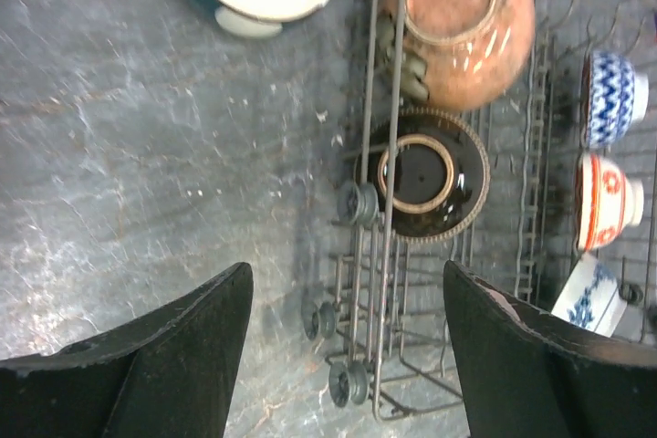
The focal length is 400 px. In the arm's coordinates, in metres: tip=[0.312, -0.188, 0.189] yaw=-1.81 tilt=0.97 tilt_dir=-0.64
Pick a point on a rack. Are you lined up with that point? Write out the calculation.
Rack: at (380, 310)
Spot straight below the gripper: (234, 242)
Gap right in the image ≈ 0.076 m
Gap up in the image ≈ -0.044 m
Image right, in the arm's axes = (cos(yaw), sin(yaw)) = (cos(-1.81), sin(-1.81)) = (-0.237, -0.972)
Image up, in the arm's axes = (-sin(yaw), cos(yaw)) = (0.972, -0.237)
Move = gap right × image right + gap up × image up = 0.076 × (-0.237, -0.972) + (-0.044) × (0.972, -0.237) = (-0.061, -0.063) m
Goal = tip + move = (0.312, -0.188) + (-0.061, -0.063) = (0.251, -0.251) m
Length of the move = √((-0.061)² + (-0.063)²) = 0.088 m
Lined up (within 0.02 m)? 0.088 ≥ 0.02, so no
